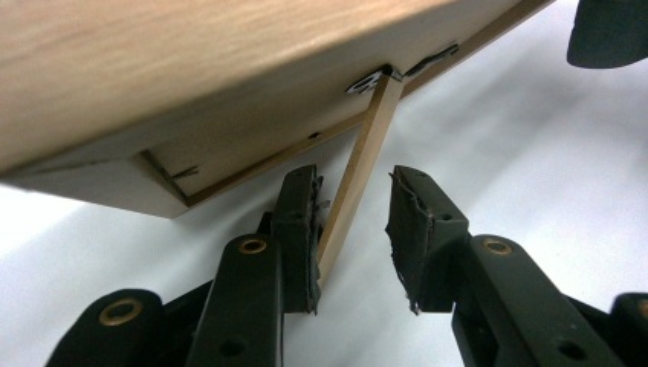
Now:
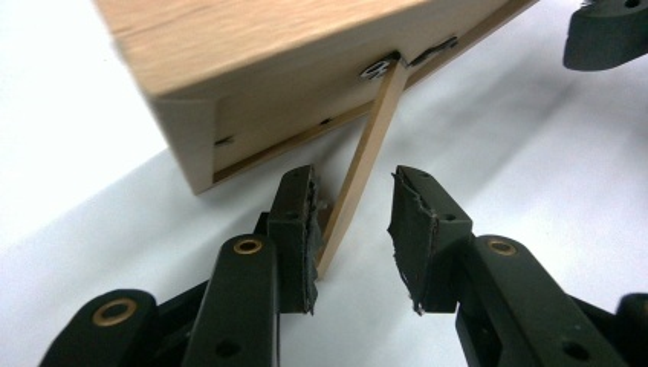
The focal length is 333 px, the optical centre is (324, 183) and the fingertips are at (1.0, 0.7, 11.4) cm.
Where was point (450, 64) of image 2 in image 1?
[449, 72]
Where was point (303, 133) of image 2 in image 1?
[290, 148]
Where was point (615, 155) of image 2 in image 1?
[622, 165]
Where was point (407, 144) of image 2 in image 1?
[401, 154]
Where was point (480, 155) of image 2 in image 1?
[478, 161]
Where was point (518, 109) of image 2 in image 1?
[519, 114]
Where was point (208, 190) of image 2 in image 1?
[185, 213]
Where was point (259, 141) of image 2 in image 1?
[233, 164]
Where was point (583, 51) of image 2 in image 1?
[591, 43]
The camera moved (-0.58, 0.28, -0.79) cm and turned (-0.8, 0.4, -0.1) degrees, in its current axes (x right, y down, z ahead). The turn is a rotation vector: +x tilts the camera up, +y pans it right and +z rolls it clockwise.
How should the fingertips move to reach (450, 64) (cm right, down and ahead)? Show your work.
Match in image 1: (449, 72)
Lens distortion: small
Without the rotation = (449, 72) rotated by (0.8, -0.4, 0.1) degrees = (447, 67)
Disparity in x = 447 − 450 = -3 px, too small to triangulate
Depth by eye ≈ 21.2 cm
Right of the camera = (x − centre x) × depth / focal length = (450 − 324) × 21.2 / 333 = 8.0 cm
Down from the camera = (y − centre y) × depth / focal length = (64 − 183) × 21.2 / 333 = -7.6 cm
From the fingertips = (right, down, depth) − fingertips = (8.0, -7.6, 21.2) − (1.0, 0.7, 11.4) = (7.0, -8.3, 9.8) cm
Is that point where the fingertips would close? no
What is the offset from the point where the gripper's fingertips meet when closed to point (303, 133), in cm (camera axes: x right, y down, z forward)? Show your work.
Match in image 1: (290, 148)
Lens distortion: small
Without the rotation = (290, 148) rotated by (0.8, -0.4, 0.1) degrees = (288, 143)
Disparity in x = 288 − 303 = -15 px
Pixels from centre = 288 − 324 = -36 px
Depth = (focal length × move right − pixels from centre × move ahead) / disparity = (333 × (-0.58) − (-36) × (-0.79)) / (-15) = (-193.14 − 28.44) / (-15) = -221.58 / (-15) = 14.8 cm
Right of the camera = (x − centre x) × depth / focal length = (303 − 324) × 14.8 / 333 = -0.9 cm
Down from the camera = (y − centre y) × depth / focal length = (133 − 183) × 14.8 / 333 = -2.2 cm
From the fingertips = (right, down, depth) − fingertips = (-0.9, -2.2, 14.8) − (1.0, 0.7, 11.4) = (-1.9, -2.9, 3.4) cm
Is that point where the fingertips would close? no
